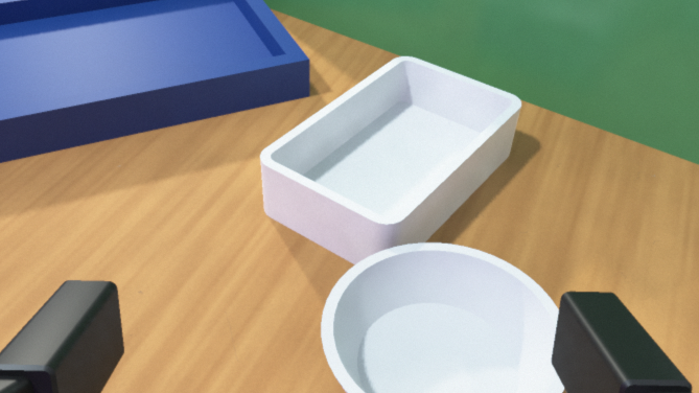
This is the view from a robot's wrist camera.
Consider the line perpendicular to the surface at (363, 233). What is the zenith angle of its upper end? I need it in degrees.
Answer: 90 deg
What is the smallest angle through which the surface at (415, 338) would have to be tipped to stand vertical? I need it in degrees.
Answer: 90 deg
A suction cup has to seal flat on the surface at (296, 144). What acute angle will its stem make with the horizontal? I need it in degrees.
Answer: 0 deg
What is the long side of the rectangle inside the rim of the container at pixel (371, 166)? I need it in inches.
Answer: 3 in
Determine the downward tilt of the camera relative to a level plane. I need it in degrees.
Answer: 40 deg
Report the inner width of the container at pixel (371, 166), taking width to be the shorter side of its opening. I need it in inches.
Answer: 2 in
